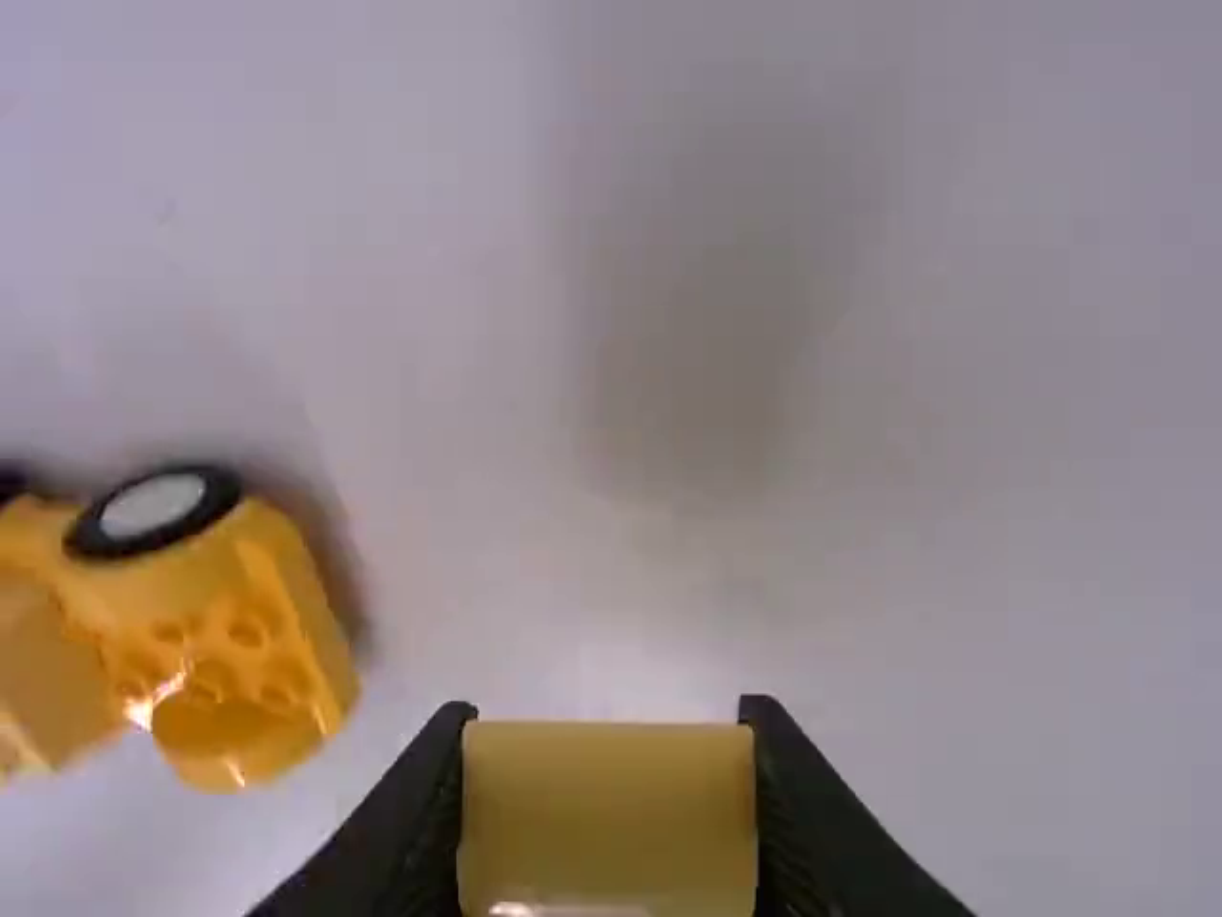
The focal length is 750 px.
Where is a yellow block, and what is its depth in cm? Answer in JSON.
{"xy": [608, 820], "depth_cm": 7.1}
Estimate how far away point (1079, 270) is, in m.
0.104
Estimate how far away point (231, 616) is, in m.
0.131
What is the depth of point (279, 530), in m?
0.132
